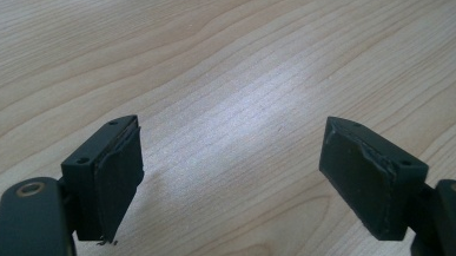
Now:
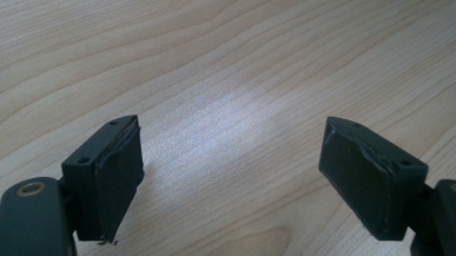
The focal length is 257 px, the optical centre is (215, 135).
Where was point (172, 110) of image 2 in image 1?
[171, 118]
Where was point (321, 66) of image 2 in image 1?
[318, 68]
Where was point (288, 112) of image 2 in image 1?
[286, 116]
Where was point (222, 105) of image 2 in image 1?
[220, 111]
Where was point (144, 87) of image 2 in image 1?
[143, 97]
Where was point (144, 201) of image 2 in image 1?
[146, 209]
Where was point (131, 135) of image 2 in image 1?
on the gripper
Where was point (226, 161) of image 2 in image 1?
[226, 166]
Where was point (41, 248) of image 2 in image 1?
on the gripper
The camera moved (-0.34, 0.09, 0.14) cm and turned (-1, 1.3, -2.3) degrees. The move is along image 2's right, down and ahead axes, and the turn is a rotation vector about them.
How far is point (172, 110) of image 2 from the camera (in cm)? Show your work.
Match in image 1: (171, 118)
Lens distortion: small
With the camera's turn undone = (171, 118) rotated by (1, -1.3, 2.3) degrees = (166, 112)
Disparity in x = 166 - 172 = -6 px, too small to triangulate
Estimated depth: about 13.3 cm
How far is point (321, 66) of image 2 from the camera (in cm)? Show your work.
Match in image 1: (318, 68)
Lens distortion: small
With the camera's turn undone = (318, 68) rotated by (1, -1.3, 2.3) degrees = (314, 68)
Disparity in x = 314 - 321 = -7 px, too small to triangulate
Estimated depth: about 15.6 cm
